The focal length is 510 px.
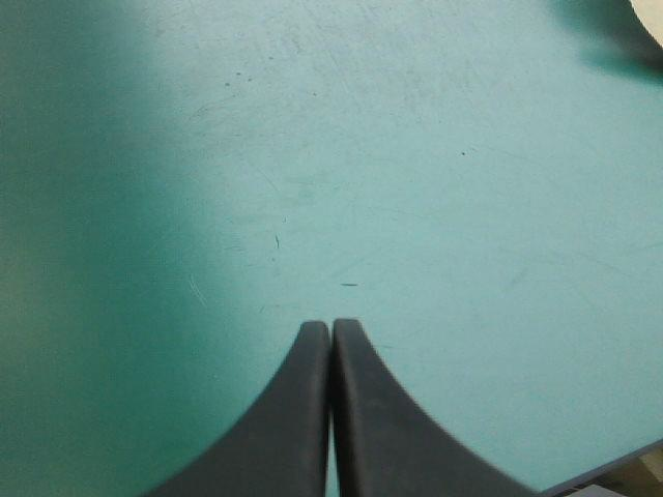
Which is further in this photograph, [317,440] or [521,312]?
[521,312]

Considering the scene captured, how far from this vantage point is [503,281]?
0.303 metres

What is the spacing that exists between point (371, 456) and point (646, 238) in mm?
319

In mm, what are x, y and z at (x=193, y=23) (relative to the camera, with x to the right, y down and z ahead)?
(-108, -162, 417)

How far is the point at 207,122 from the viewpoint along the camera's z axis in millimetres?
360

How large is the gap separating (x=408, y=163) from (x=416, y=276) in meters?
0.085

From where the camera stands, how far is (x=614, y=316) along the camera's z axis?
11.54 inches

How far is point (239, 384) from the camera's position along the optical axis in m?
0.266

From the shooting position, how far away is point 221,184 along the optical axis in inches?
13.08

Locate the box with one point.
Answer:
(652,7)

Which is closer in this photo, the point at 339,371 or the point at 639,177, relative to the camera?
the point at 339,371

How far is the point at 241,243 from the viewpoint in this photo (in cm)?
31.0

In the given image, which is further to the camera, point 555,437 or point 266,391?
point 555,437

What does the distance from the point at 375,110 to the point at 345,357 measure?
0.297 m

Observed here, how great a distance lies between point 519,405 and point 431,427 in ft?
0.716

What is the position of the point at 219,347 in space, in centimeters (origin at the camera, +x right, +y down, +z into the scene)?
(-5.8, 6.7, 27.6)

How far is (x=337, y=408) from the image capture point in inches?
3.91

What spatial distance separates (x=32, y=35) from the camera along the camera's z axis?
403mm
